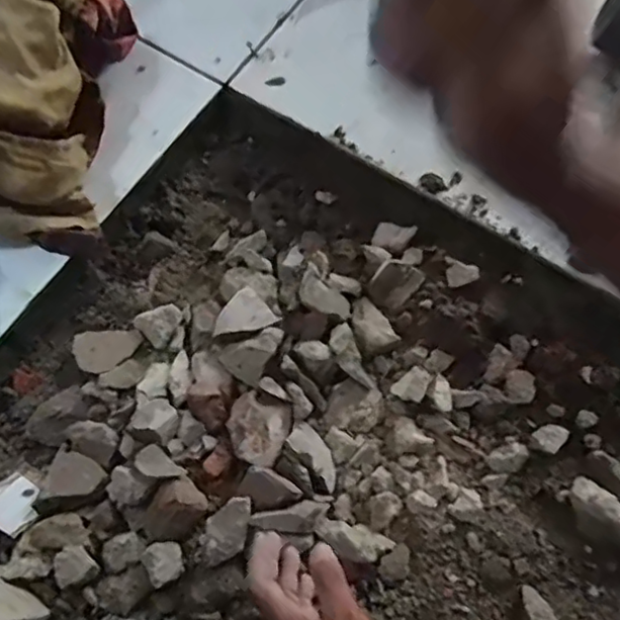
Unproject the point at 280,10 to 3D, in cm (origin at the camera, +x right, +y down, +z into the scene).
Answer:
(-3.5, -34.1, 74.6)

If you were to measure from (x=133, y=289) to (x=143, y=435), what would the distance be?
169 mm

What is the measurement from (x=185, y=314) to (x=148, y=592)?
0.281m

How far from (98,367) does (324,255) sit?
26.2cm

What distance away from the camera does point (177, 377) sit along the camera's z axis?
0.615 m

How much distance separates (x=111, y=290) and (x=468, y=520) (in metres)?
0.434

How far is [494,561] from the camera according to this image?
0.558 metres

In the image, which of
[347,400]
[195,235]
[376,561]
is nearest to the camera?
[376,561]

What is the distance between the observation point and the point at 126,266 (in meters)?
0.667

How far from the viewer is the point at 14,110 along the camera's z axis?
1.898ft

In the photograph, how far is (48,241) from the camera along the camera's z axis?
2.070 ft

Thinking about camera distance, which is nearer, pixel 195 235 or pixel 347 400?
pixel 347 400

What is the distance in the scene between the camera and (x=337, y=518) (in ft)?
1.874

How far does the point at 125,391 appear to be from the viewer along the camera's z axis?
2.046 feet

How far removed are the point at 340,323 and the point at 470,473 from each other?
0.647 ft

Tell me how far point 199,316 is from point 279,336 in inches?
3.86

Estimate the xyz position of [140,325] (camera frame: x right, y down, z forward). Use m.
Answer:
(-0.179, 0.017, 0.640)

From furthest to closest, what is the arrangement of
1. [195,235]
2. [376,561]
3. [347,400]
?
1. [195,235]
2. [347,400]
3. [376,561]

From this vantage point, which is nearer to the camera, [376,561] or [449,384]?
[376,561]

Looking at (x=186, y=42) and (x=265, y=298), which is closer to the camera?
(x=265, y=298)

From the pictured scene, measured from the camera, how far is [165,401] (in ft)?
1.969

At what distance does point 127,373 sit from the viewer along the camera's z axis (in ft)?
2.071

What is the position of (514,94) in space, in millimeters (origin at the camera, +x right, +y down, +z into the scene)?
(74, -77, 236)
